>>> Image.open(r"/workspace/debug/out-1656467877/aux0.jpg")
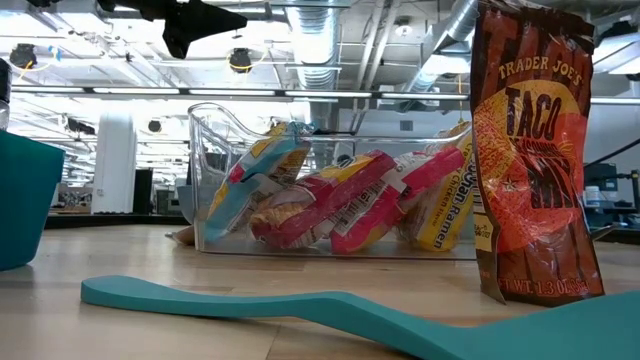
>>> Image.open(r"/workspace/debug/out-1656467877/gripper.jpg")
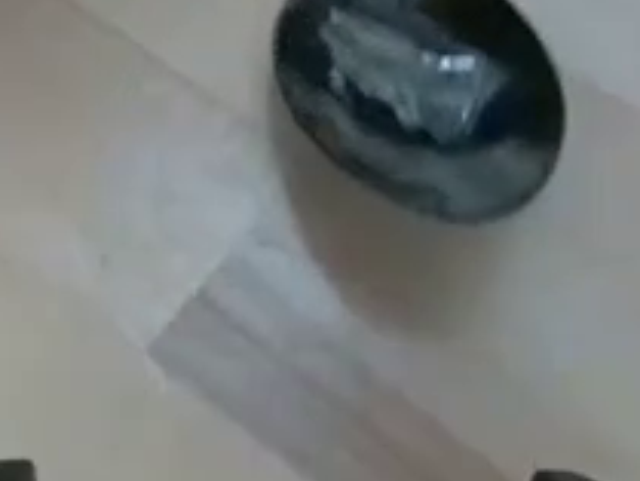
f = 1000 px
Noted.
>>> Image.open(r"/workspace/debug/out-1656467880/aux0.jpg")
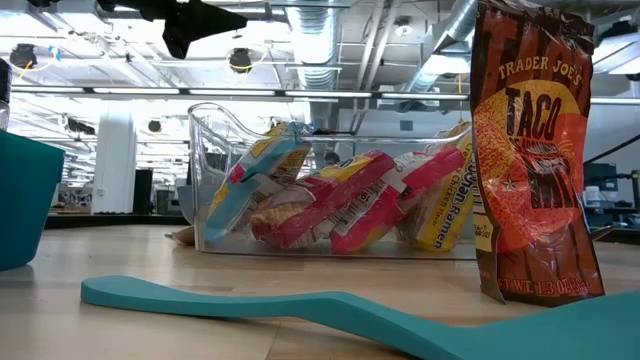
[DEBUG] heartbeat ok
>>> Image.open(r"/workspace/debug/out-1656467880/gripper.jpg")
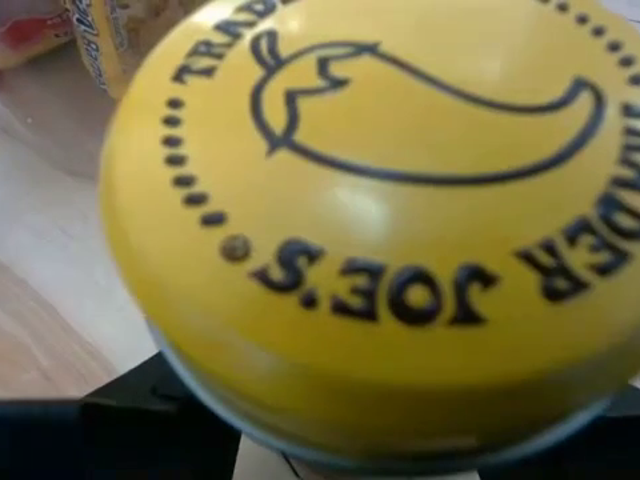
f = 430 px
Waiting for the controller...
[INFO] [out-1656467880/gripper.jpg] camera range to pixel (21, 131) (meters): 0.195
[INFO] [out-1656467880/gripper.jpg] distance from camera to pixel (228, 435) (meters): 0.079
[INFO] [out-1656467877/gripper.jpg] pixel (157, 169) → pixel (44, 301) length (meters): 0.031
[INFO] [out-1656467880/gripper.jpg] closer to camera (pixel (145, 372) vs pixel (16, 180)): pixel (145, 372)
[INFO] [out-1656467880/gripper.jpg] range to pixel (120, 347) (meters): 0.139
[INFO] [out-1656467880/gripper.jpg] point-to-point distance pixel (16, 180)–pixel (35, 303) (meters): 0.063
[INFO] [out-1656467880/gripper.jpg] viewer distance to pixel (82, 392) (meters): 0.132
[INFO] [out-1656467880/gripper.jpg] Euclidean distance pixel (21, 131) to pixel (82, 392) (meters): 0.133
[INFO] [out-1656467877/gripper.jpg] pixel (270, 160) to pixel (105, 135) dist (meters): 0.030
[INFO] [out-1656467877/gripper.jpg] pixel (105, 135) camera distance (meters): 0.176
